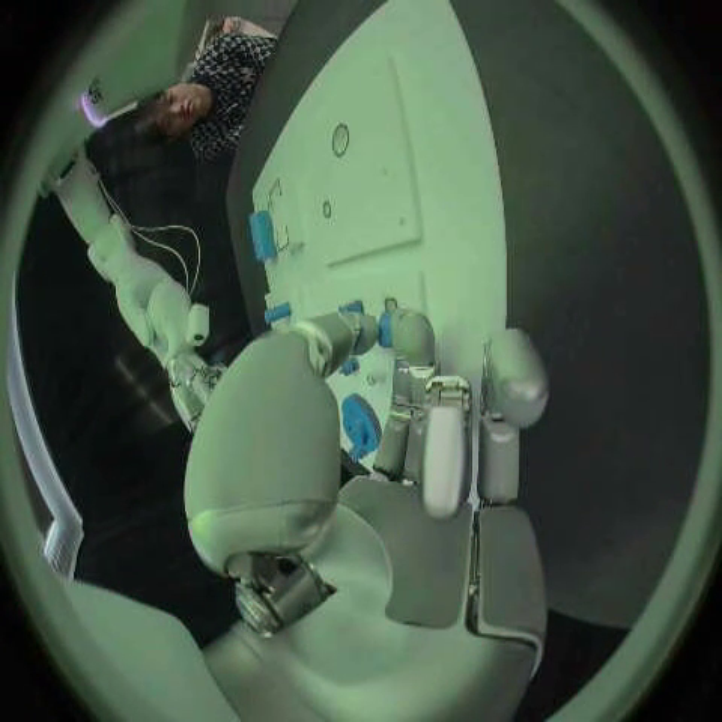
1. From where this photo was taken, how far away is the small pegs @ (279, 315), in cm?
26.5 cm.
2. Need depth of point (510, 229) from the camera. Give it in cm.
8.3 cm.
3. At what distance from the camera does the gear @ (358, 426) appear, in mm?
218 mm.
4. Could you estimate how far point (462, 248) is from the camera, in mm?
105 mm.
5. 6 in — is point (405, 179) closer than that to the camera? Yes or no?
Yes.
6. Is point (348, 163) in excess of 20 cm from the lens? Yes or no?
No.
